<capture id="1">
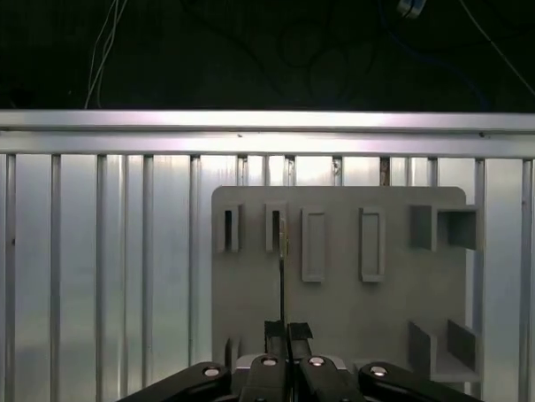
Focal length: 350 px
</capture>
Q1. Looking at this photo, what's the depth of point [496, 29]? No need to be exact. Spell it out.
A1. One thousand one hundred twenty-five millimetres.

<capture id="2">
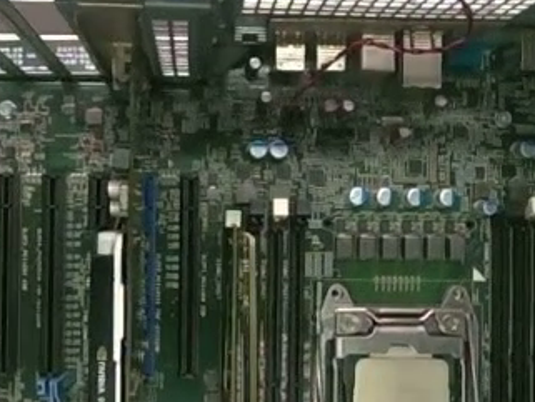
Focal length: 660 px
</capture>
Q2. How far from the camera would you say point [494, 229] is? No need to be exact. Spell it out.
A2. Three hundred thirteen millimetres.

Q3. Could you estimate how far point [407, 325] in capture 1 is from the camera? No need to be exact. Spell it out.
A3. Two hundred eighty-five millimetres.

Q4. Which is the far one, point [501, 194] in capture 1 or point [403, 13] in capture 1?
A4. Point [403, 13] in capture 1.

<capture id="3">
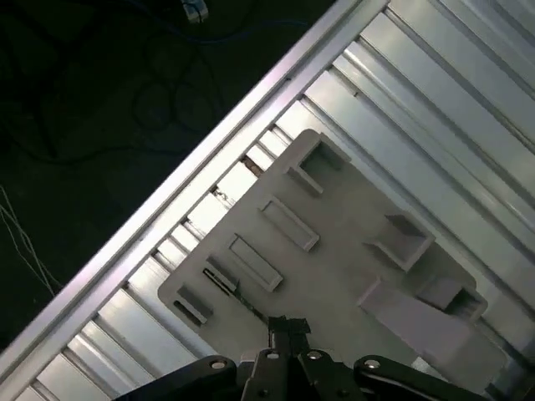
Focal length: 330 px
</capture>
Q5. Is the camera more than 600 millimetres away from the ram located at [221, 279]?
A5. No.

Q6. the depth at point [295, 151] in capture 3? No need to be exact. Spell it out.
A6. Three hundred two millimetres.

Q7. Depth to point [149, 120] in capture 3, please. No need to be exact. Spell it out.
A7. One thousand one hundred twenty-seven millimetres.

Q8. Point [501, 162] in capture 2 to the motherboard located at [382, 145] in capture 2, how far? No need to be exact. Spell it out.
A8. Fifty-six millimetres.

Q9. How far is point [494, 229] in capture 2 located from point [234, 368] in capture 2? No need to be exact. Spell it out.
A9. One hundred thirty-five millimetres.

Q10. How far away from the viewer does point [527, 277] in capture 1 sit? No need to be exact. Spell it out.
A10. Two hundred ninety-four millimetres.

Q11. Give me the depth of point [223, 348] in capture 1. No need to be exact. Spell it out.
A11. Two hundred seventy-nine millimetres.

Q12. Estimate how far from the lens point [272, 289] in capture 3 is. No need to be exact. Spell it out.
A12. Two hundred ninety-six millimetres.

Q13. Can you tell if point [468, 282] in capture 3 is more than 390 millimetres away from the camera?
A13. No.

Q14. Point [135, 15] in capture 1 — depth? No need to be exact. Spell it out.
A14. One thousand one hundred twenty-six millimetres.

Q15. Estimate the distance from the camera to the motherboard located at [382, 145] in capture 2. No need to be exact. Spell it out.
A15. Three hundred eleven millimetres.

